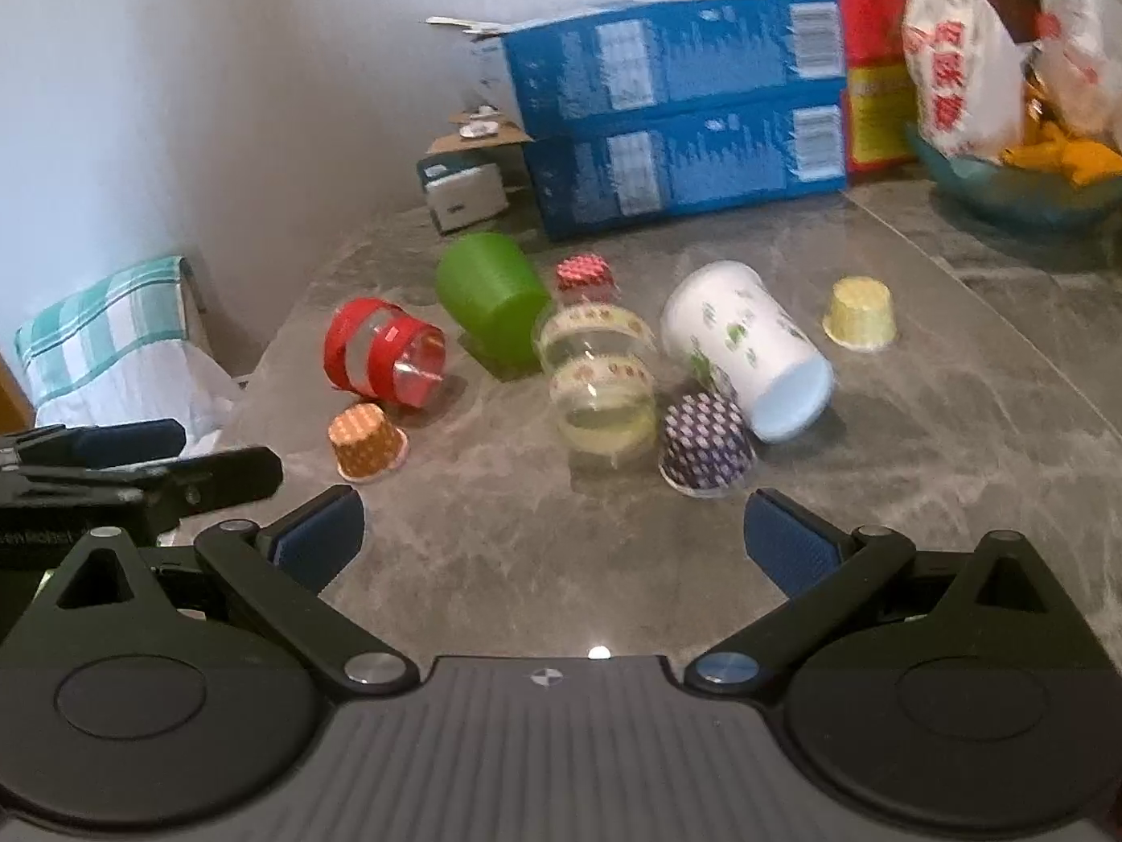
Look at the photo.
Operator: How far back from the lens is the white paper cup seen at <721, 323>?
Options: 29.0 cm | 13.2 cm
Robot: 29.0 cm
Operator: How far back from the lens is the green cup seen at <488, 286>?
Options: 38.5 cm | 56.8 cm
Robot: 38.5 cm
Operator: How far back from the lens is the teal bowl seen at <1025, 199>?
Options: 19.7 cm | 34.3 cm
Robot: 34.3 cm
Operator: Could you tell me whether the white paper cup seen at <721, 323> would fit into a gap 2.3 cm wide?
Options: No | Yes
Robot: No
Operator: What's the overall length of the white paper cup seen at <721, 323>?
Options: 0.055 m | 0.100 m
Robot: 0.100 m
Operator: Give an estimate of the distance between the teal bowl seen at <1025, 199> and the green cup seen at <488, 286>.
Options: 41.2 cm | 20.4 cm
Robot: 41.2 cm
